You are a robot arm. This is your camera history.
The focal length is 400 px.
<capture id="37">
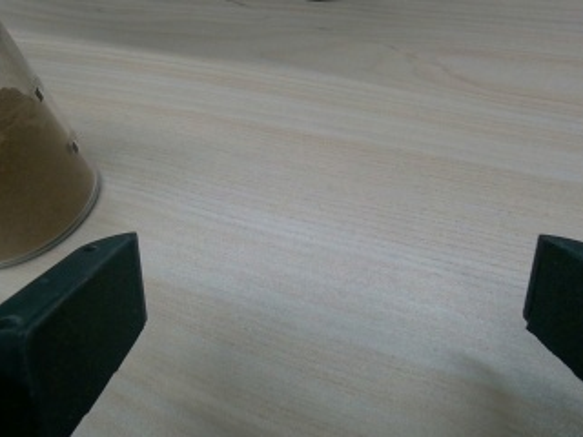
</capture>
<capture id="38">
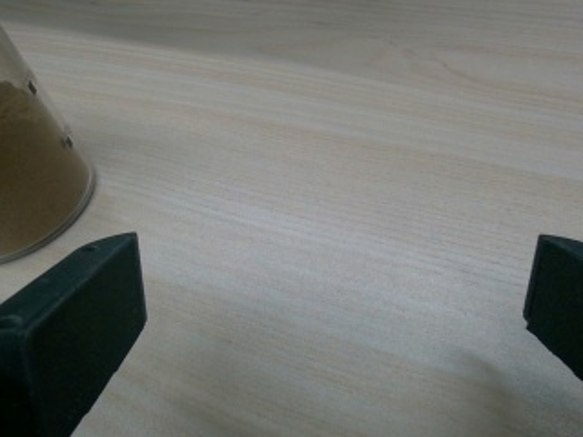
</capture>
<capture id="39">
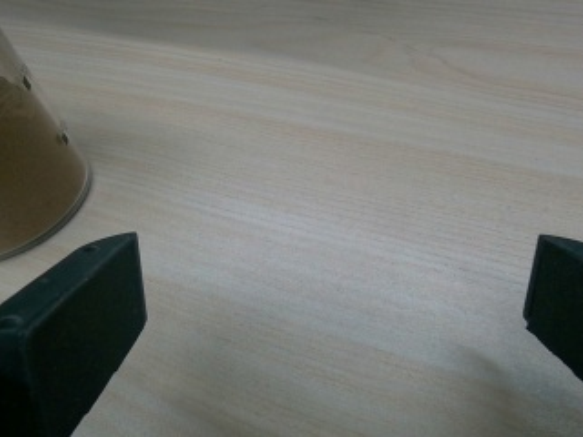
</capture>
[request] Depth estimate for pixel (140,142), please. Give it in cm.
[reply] Maybe 21.2 cm.
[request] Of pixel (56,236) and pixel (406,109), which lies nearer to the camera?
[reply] Pixel (56,236), I think.
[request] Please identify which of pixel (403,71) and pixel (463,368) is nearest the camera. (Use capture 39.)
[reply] Pixel (463,368) is closer.
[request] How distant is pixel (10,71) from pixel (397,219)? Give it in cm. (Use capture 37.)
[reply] About 16.3 cm apart.
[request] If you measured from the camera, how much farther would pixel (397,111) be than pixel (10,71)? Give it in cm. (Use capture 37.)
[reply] 7.7 cm, approximately.
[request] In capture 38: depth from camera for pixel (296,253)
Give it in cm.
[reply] Maybe 16.6 cm.
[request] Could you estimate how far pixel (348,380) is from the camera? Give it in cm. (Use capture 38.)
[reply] Maybe 13.3 cm.
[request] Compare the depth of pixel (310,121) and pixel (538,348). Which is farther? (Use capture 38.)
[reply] Pixel (310,121) is further.
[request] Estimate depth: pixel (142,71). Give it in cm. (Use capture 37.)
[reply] Estimated at 27.0 cm.
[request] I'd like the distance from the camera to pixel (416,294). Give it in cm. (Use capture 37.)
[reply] Around 15.3 cm.
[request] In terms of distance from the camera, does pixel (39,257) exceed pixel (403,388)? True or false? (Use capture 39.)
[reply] True
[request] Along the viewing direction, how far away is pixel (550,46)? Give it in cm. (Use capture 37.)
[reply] Close to 25.4 cm.
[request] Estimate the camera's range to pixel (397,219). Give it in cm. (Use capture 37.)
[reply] That's 17.5 cm.
